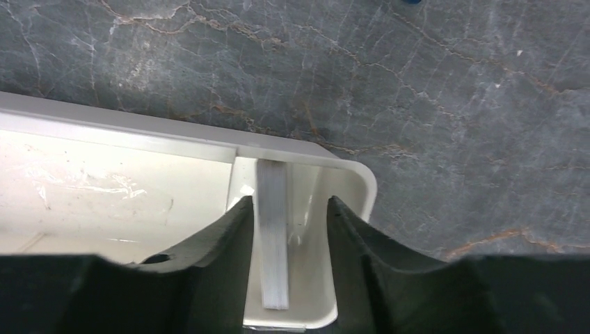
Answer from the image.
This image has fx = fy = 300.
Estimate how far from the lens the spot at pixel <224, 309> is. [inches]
3.1 inches
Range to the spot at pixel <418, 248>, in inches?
9.3 inches
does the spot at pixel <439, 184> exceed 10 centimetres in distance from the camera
yes
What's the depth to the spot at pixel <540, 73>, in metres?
0.206 metres
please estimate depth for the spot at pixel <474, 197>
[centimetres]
23.0 centimetres
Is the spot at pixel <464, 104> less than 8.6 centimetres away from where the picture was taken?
no
